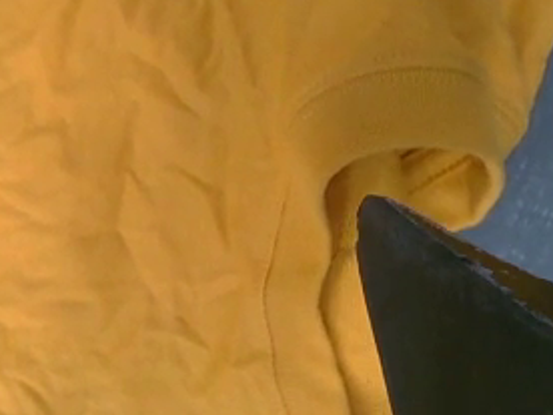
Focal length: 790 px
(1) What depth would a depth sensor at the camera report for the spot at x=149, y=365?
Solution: approx. 26.8 centimeters
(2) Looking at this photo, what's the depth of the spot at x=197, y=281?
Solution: approx. 25.6 centimeters
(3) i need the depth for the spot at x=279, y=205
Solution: approx. 24.4 centimeters
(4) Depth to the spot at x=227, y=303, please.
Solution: approx. 25.7 centimeters
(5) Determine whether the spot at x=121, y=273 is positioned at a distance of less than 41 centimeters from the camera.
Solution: yes
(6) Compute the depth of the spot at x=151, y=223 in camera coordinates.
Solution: approx. 25.3 centimeters
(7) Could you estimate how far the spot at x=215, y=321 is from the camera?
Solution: approx. 25.9 centimeters
